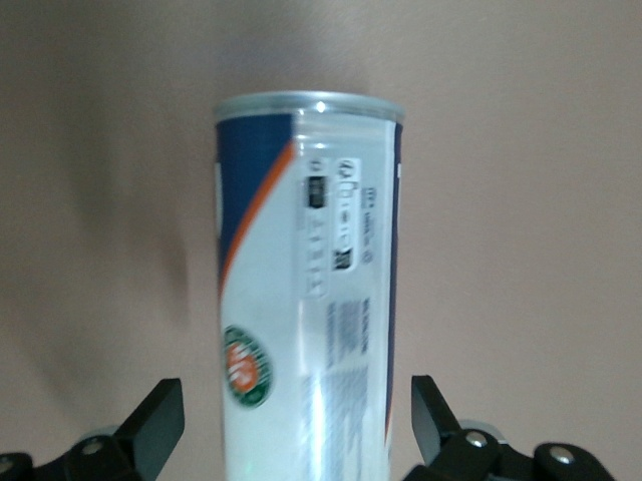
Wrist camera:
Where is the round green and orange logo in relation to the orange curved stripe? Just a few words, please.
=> Below the orange stripe
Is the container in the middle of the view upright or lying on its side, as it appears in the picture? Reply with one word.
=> Upright
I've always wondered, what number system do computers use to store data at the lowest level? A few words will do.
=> Binary, or base two
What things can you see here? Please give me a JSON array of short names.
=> ["can", "left gripper finger", "right gripper finger", "plain beige background"]
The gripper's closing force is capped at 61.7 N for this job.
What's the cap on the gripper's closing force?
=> The closing force is capped at 61.7 N.
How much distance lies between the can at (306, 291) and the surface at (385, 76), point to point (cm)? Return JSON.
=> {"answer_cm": 13}
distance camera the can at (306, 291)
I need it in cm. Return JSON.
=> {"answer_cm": 13}
